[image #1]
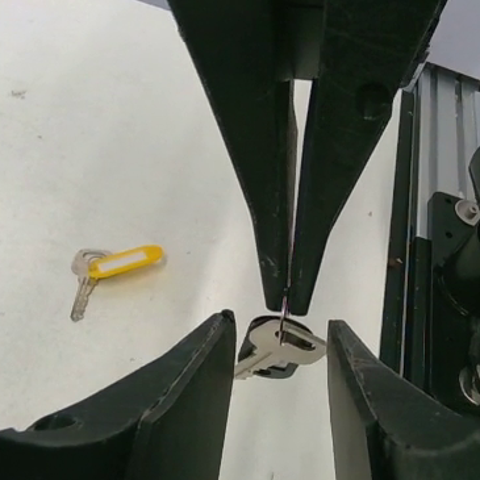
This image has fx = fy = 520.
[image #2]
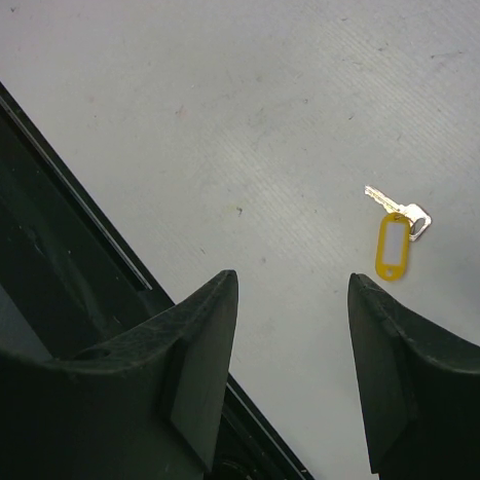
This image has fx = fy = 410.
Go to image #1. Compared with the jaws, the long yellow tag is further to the left in the image.
